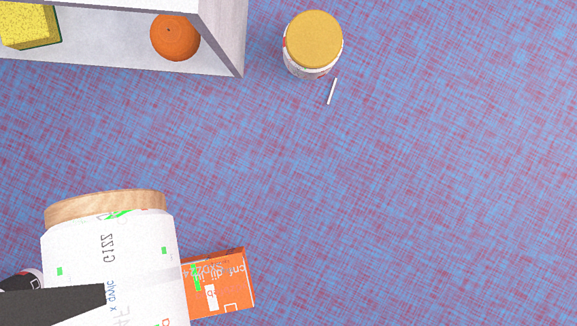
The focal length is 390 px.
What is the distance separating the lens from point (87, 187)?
2.033 ft

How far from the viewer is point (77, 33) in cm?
59.2

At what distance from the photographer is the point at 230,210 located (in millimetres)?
626

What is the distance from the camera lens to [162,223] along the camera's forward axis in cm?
27.7

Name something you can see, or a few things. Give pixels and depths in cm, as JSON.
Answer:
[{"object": "jar", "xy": [117, 257], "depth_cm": 24.7}]

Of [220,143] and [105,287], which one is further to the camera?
[220,143]

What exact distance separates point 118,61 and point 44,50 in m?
0.11

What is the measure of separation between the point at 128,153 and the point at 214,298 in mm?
262

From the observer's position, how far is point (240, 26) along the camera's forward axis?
53.2 cm

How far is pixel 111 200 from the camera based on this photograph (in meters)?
0.26

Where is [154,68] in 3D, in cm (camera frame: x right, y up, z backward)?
(-20.5, 14.3, -59.7)

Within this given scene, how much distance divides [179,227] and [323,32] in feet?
1.21

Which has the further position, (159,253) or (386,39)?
(386,39)

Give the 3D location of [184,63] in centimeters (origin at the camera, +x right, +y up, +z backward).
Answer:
(-15.9, 15.2, -59.7)

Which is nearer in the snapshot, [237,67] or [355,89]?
[237,67]

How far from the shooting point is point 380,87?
616 millimetres

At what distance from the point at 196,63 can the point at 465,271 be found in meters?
0.54

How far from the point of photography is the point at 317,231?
0.63 m
